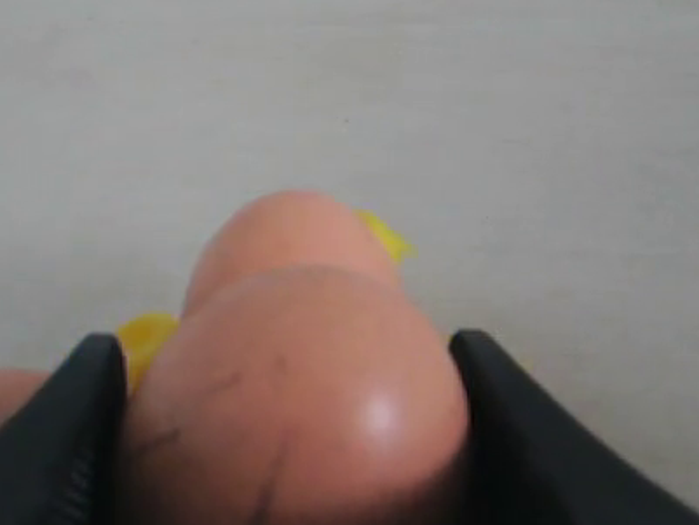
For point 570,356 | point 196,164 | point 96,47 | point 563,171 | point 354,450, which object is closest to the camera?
point 354,450

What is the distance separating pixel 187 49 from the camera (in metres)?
0.350

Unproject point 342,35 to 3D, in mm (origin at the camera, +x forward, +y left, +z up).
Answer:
(323, 2, 87)

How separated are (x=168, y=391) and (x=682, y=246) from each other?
154 millimetres

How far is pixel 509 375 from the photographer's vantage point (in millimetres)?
108

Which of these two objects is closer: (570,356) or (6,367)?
(570,356)

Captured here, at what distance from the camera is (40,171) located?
12.34 inches

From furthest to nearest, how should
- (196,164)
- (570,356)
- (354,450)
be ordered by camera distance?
(196,164), (570,356), (354,450)

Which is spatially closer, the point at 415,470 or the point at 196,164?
the point at 415,470

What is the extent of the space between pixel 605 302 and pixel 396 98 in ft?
0.360

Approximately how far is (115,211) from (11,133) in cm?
8.9

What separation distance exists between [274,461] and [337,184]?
18.0cm

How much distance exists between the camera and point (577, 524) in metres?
0.079

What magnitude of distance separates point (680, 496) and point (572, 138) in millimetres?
109

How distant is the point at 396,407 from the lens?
91mm

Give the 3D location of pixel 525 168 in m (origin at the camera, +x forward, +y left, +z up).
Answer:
(0.245, -0.050, 0.027)

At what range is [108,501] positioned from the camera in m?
0.105

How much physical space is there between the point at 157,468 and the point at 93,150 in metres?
0.244

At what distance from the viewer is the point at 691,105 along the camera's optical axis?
0.803 feet

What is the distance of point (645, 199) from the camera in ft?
0.739

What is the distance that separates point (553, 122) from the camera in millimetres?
256

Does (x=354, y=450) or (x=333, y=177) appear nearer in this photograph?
(x=354, y=450)

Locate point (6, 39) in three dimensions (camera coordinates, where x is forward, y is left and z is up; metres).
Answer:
(0.407, 0.170, 0.110)
